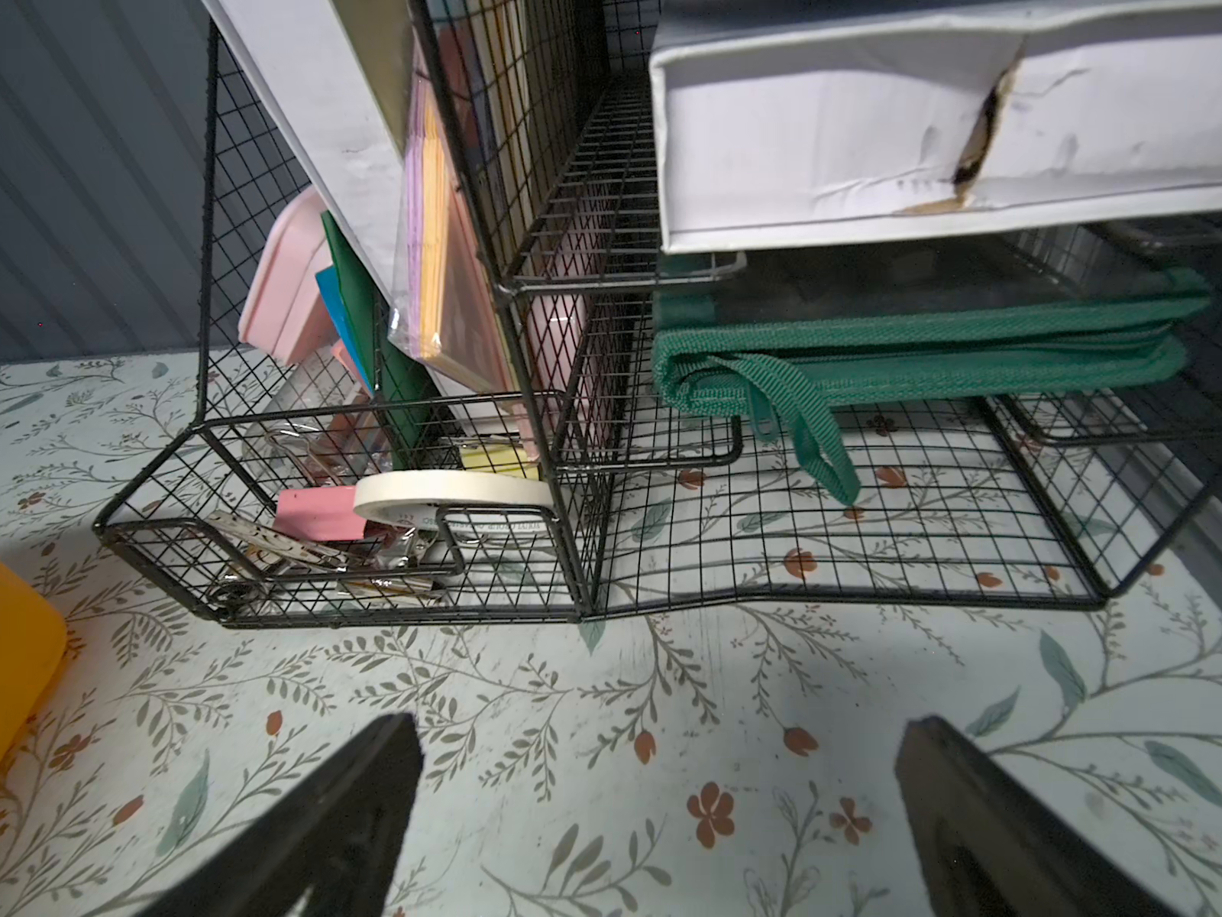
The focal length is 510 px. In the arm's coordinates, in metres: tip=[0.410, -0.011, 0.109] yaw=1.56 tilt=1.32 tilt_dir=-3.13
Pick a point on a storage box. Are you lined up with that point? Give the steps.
Storage box: at (851, 122)
Spot straight below the gripper: (693, 887)
Error right in the image ≈ 0.050 m
Error up in the image ≈ 0.103 m
Image right, in the arm's axes = (cos(yaw), sin(yaw)) = (cos(1.56), sin(1.56)) = (0.011, 1.000)
Image up, in the arm's axes = (-sin(yaw), cos(yaw)) = (-1.000, 0.011)
Move = error right × image right + error up × image up = 0.050 × (0.011, 1.000) + 0.103 × (-1.000, 0.011) = (-0.102, 0.051) m
New position = tip + move = (0.410, -0.011) + (-0.102, 0.051) = (0.308, 0.040) m
Length of the move = √((-0.102)² + 0.051²) = 0.114 m
Lined up (within 0.02 m)? 0.114 ≥ 0.02, so no
